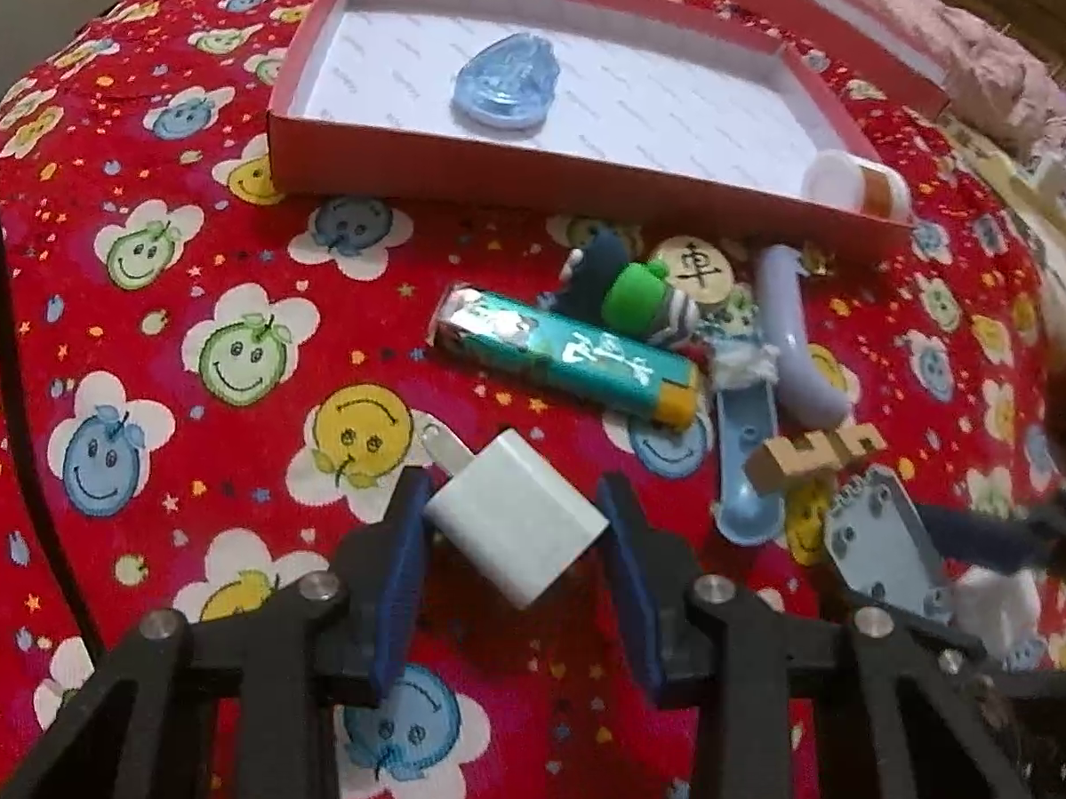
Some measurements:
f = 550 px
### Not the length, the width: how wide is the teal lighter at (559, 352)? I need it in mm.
21mm

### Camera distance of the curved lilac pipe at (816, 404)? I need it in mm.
154mm

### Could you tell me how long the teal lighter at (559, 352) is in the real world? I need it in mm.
80mm

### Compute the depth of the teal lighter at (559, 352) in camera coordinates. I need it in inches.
6.0in

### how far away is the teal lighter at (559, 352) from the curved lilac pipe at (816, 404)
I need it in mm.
86mm

